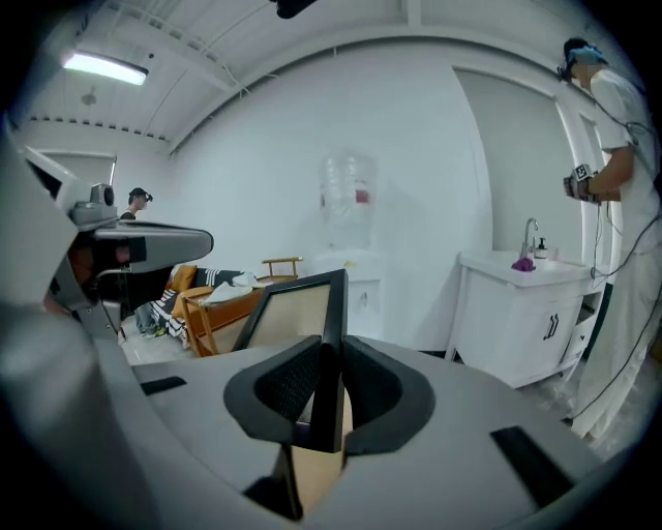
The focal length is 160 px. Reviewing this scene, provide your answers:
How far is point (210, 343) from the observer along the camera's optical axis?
521mm

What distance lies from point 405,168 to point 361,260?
712mm

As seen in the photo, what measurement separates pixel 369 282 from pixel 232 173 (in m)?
1.698

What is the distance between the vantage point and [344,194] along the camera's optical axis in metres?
0.656

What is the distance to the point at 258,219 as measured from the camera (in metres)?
1.282

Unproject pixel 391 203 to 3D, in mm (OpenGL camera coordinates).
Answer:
(375, 352, -919)

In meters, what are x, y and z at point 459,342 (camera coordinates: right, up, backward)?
(0.822, -0.533, -0.767)

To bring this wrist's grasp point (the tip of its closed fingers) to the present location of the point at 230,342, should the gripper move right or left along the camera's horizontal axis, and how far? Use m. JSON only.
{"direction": "left", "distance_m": 0.501}

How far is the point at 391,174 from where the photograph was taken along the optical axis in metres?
0.892

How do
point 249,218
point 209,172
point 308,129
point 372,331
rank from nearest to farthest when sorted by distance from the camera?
1. point 372,331
2. point 308,129
3. point 249,218
4. point 209,172

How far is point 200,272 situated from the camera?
164.7 cm

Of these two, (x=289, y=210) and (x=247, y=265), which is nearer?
(x=289, y=210)

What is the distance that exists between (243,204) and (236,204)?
0.374 ft

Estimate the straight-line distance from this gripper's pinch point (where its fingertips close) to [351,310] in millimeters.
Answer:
619

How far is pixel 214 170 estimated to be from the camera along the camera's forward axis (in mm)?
1442

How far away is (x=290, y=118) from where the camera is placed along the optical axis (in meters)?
1.055

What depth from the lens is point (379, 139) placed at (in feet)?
2.874

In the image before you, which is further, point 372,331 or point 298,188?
point 298,188

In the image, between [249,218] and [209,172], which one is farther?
[209,172]

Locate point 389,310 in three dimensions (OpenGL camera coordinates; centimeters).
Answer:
(39.4, -34.8, -100.7)

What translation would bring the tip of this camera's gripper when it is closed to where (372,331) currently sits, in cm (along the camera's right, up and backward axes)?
(19.8, -28.5, -57.1)

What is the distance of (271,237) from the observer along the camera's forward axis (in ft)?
4.113

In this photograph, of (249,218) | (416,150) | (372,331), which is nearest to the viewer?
(372,331)

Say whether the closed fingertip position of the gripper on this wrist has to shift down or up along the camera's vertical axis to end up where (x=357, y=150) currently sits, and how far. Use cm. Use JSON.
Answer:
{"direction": "up", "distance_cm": 57.4}

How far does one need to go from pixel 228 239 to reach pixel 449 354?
7.176ft

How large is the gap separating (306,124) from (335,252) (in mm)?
1120

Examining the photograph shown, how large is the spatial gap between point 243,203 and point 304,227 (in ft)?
2.357
